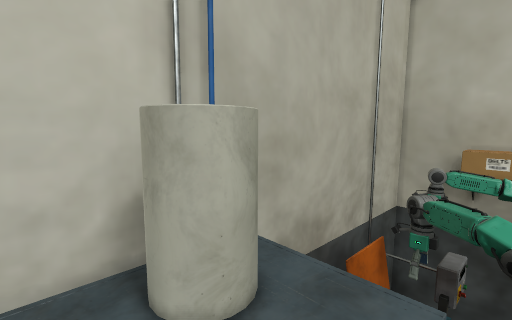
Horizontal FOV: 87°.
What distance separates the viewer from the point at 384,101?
6.369 feet

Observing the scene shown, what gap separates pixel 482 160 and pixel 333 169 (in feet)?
3.258

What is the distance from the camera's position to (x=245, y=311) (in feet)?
1.764

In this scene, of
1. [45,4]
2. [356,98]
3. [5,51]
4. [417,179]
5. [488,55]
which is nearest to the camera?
[5,51]

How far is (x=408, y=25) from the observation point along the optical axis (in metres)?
2.126

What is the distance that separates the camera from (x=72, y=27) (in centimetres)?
64.9

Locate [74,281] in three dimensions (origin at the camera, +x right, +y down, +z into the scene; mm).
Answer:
(-468, 313, 700)

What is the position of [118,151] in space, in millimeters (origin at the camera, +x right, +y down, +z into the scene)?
(-377, -23, 745)

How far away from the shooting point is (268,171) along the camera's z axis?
1.169 metres

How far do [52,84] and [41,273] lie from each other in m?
0.450

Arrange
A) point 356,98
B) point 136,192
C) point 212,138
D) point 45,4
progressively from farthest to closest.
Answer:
point 356,98
point 136,192
point 45,4
point 212,138

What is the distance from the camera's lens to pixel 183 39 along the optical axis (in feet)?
2.776

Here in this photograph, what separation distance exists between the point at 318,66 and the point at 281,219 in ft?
2.528

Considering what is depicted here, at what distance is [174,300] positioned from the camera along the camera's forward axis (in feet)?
1.633

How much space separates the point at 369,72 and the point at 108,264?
172.6cm

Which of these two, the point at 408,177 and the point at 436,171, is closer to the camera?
the point at 436,171

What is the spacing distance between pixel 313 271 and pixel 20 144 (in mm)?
744

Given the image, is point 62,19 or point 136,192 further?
point 136,192

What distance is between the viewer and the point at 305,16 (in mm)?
1246

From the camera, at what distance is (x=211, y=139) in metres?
0.464

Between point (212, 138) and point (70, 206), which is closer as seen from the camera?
point (212, 138)

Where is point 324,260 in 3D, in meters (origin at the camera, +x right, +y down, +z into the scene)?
(0.393, 0.576, 1.559)

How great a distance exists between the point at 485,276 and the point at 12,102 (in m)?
2.690
